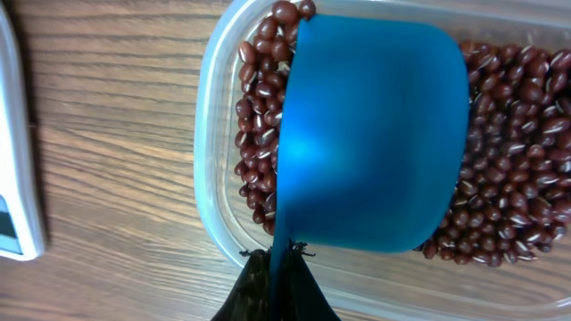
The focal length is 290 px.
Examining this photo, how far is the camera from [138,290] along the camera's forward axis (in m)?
0.23

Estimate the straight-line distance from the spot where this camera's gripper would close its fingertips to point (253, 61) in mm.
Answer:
95

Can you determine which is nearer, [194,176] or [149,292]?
[194,176]

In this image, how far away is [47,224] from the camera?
0.22m

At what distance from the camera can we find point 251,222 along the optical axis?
19.0 centimetres

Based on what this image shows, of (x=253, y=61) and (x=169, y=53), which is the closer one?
(x=253, y=61)

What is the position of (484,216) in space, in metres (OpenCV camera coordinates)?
(0.097, 0.028, 0.139)

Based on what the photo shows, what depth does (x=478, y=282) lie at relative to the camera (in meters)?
0.18

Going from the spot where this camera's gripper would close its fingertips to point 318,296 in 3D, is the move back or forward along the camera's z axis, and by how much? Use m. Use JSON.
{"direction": "back", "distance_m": 0.031}

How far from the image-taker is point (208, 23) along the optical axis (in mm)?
158

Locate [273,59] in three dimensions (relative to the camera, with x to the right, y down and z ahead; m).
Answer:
(-0.005, -0.048, 0.140)

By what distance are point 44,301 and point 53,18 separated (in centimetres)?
23.3

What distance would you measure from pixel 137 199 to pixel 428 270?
198 millimetres

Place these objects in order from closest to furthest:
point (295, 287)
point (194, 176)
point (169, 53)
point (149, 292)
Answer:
point (295, 287)
point (169, 53)
point (194, 176)
point (149, 292)

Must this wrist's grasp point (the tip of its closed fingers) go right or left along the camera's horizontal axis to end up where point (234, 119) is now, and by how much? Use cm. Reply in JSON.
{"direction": "left", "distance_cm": 2.9}

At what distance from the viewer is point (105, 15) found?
0.546 feet

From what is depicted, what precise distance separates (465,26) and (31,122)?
270 mm

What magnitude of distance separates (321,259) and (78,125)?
0.18 metres

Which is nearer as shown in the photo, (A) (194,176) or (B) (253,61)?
(B) (253,61)

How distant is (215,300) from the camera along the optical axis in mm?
216

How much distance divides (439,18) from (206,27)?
120mm

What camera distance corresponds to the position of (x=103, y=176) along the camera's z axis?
20.0cm

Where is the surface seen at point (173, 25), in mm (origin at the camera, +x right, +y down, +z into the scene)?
(-62, -75, 162)

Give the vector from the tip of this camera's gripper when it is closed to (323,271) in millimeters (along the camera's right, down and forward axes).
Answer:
(27, 40, 98)

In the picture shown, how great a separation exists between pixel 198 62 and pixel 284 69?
0.185ft

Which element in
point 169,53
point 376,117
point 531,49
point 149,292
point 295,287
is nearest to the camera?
point 295,287

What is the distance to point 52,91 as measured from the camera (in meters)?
0.19
